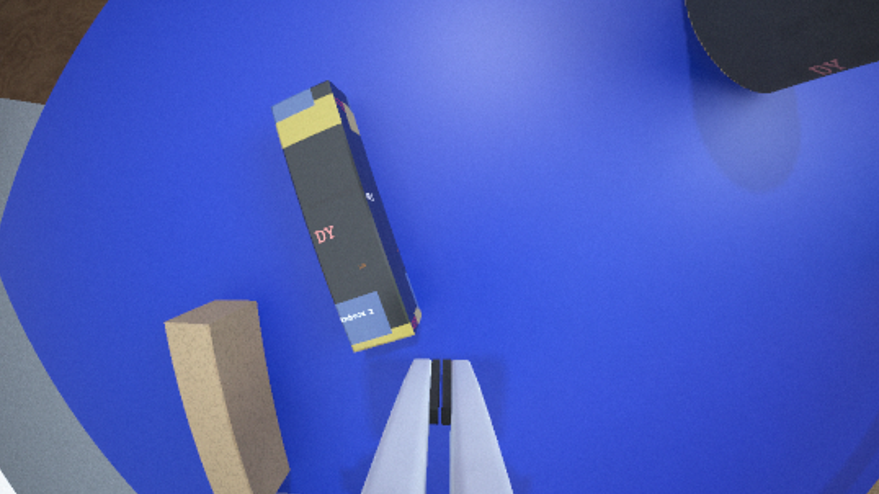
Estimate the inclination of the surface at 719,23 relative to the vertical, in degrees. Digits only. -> 0
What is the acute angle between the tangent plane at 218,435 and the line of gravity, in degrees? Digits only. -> 90
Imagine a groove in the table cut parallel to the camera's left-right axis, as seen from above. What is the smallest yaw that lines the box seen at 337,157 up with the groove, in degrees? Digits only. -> 71
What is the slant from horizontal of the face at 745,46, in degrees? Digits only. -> 90
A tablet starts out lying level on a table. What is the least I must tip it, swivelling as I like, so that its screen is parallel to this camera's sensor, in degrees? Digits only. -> 7
